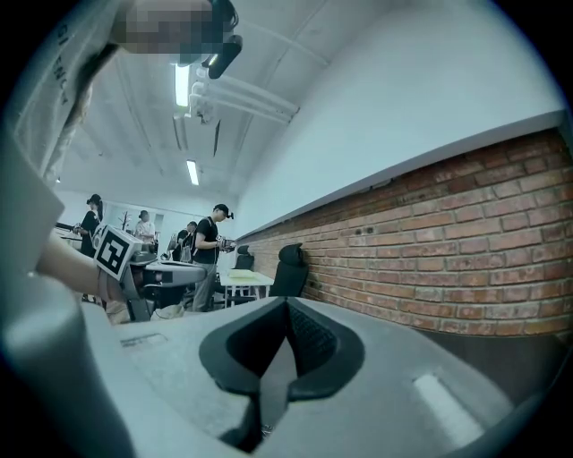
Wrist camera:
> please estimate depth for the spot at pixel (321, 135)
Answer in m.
Approximately 0.940 m.
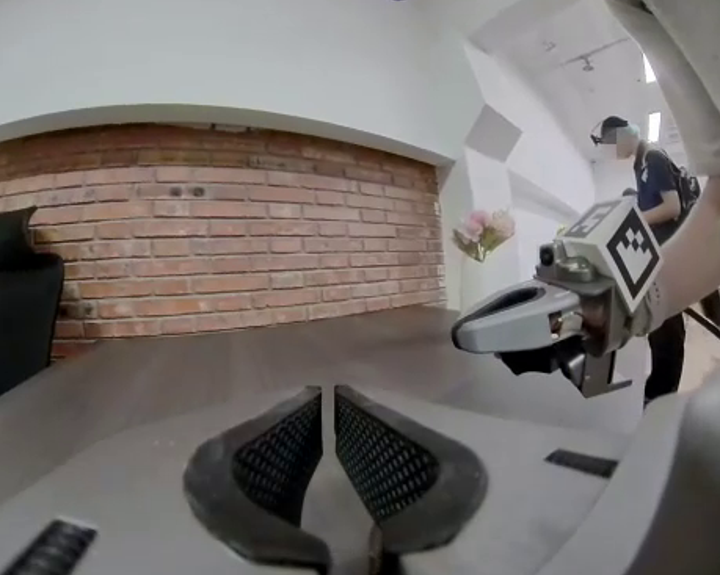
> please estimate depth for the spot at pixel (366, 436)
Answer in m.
Approximately 0.086 m.
